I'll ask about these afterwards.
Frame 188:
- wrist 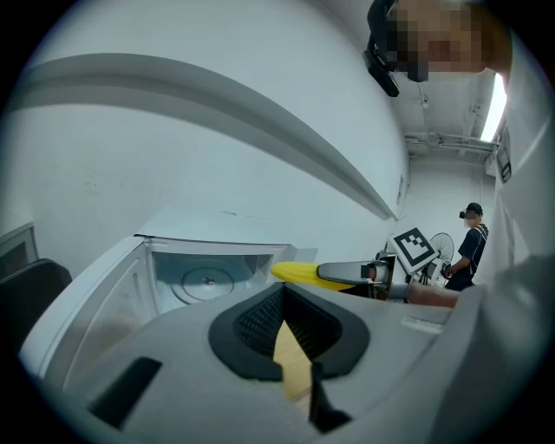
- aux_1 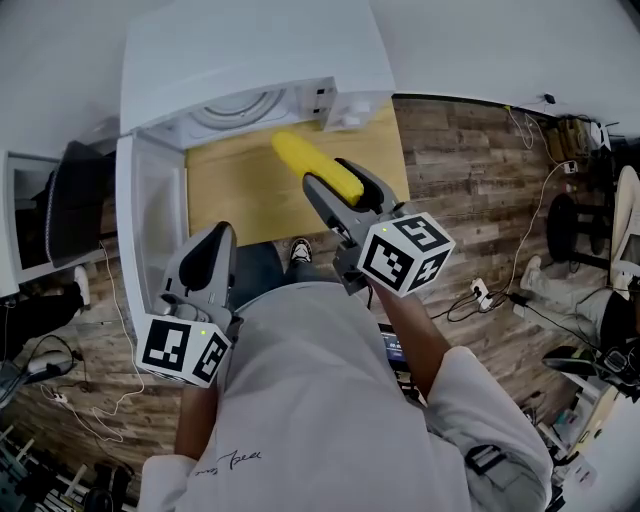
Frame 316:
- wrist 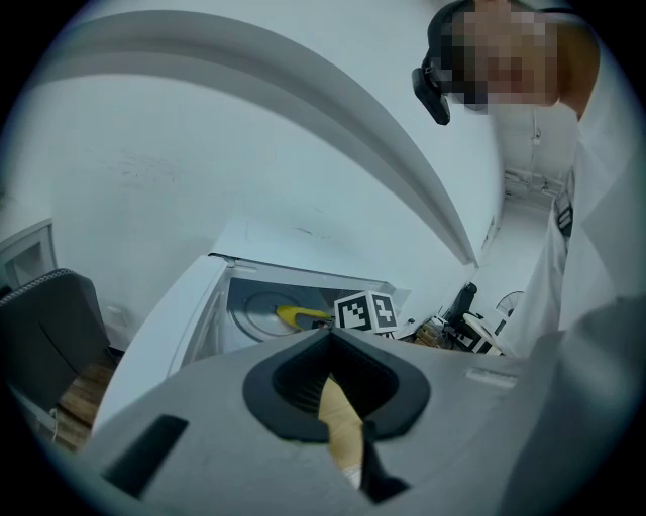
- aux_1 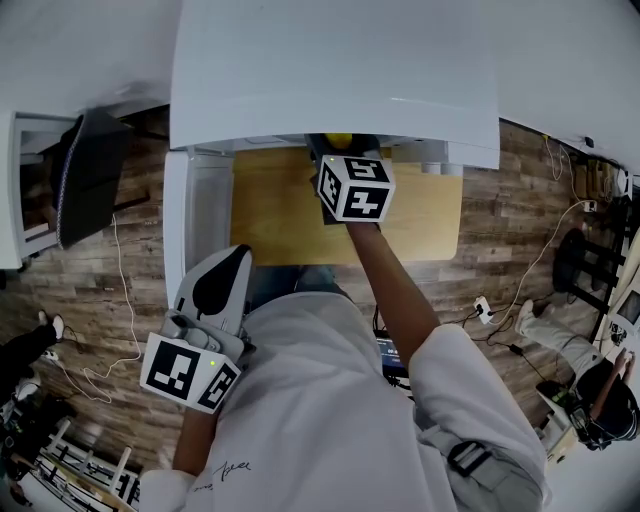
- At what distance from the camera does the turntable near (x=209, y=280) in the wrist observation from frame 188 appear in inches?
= 15.7
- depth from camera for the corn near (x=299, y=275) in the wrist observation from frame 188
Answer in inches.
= 8.5
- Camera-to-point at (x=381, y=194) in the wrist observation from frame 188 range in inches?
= 50.6
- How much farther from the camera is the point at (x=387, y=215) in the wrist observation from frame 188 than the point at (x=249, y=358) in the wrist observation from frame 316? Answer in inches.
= 80.5
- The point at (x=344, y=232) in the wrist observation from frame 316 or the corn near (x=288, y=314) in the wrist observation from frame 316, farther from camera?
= point at (x=344, y=232) in the wrist observation from frame 316
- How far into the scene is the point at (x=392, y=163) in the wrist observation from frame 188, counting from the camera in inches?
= 54.7
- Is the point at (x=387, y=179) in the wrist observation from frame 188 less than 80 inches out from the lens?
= yes
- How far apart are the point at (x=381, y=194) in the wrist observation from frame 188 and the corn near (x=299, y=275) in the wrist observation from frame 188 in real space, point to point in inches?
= 63.6
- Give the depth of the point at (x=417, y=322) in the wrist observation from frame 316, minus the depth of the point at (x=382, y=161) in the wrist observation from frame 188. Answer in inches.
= 24.5
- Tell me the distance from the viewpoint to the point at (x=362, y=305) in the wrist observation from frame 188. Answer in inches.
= 2.5
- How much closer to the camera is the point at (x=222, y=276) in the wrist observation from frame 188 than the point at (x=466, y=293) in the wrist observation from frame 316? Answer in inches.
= 65.1
